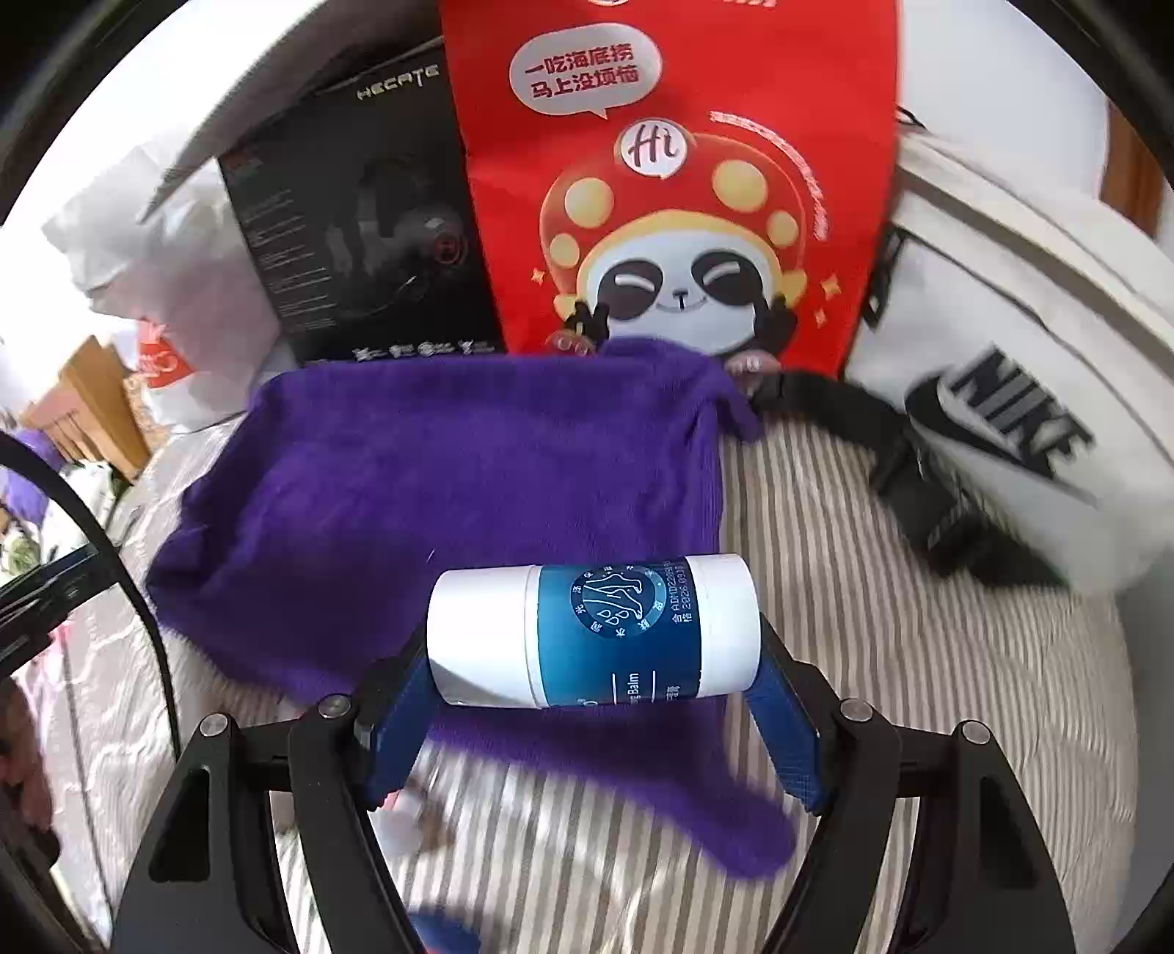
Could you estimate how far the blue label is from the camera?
9.4 centimetres
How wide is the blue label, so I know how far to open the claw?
3.5 centimetres
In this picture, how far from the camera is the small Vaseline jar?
9.4 centimetres
